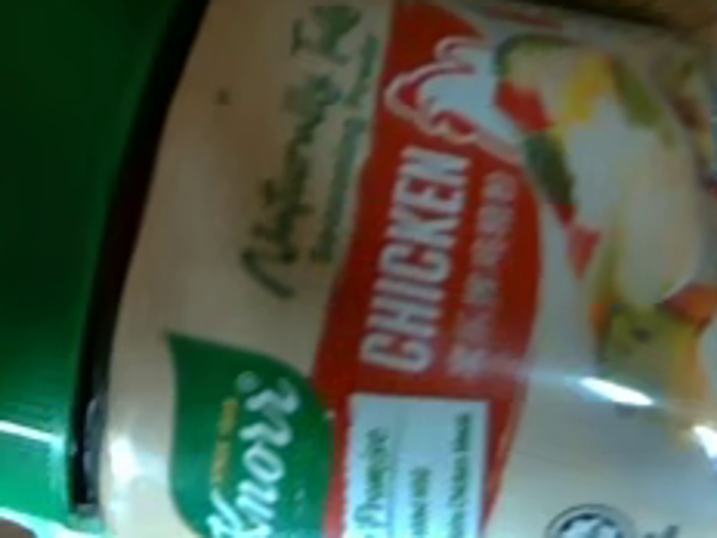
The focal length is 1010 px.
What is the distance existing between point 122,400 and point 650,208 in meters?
0.05

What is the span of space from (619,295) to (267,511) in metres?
0.04

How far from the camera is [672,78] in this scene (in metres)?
0.10

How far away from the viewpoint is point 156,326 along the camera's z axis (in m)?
0.09

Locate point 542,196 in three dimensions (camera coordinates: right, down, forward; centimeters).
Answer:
(1.7, -0.7, 9.2)

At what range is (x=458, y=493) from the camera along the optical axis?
93 millimetres

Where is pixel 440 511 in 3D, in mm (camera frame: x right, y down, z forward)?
(7, 22, 94)

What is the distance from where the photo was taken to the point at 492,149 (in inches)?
3.63

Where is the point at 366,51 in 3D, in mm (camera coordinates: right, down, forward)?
(1, -21, 95)

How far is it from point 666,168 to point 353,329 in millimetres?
33

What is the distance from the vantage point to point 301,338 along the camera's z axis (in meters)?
0.09

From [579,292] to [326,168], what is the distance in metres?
0.03

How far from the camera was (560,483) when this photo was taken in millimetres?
92

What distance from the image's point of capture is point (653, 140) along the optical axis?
95 millimetres

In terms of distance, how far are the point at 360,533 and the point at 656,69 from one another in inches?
2.11

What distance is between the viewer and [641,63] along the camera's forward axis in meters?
0.10

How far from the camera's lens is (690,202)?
9.3cm

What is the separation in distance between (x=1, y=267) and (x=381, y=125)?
0.04 metres
